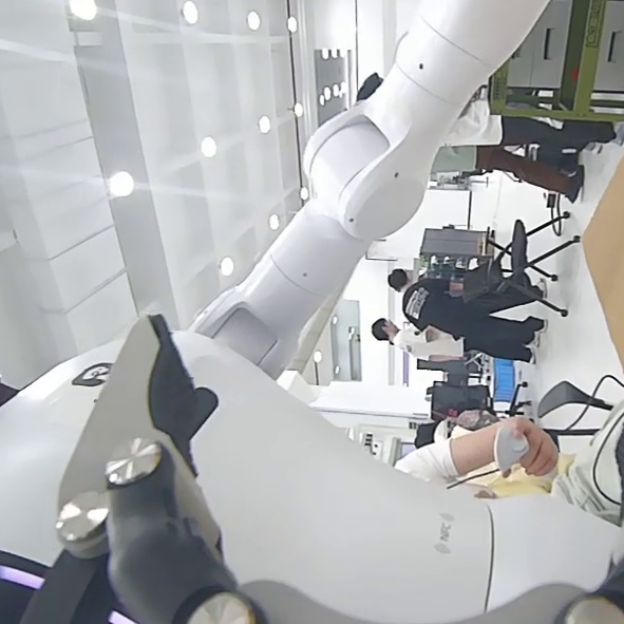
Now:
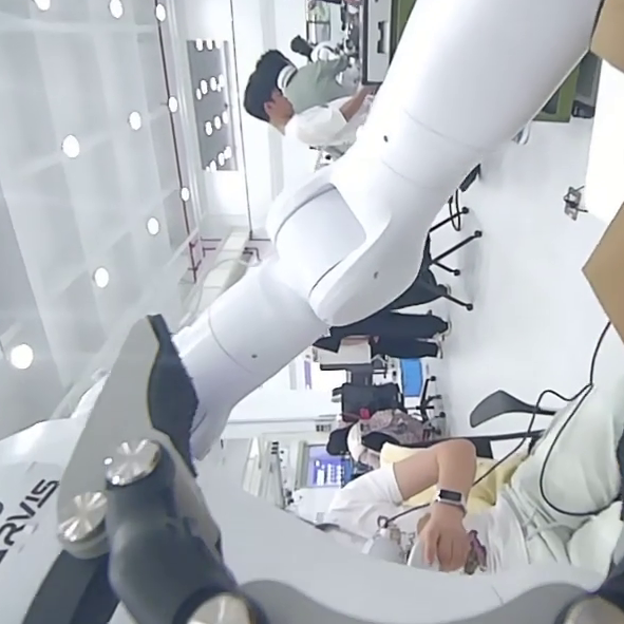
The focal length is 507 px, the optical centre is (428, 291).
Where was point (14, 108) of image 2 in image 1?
[164, 110]
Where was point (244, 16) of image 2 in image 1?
[367, 25]
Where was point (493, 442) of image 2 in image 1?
[560, 437]
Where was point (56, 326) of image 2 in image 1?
[186, 308]
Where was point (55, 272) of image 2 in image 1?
[189, 256]
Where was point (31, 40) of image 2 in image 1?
[179, 51]
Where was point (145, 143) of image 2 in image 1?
[272, 145]
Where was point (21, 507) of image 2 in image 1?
hidden
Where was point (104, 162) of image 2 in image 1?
[235, 161]
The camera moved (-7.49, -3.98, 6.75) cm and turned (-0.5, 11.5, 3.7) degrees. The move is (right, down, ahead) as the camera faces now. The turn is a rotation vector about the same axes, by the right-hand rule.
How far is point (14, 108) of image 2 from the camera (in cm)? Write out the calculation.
Same point in image 1: (164, 110)
Lens distortion: too large to triangulate
Depth by eye: about 444.7 cm
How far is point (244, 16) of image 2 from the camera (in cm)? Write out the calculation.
Same point in image 1: (367, 25)
Lens distortion: too large to triangulate
Depth by eye: about 606.2 cm
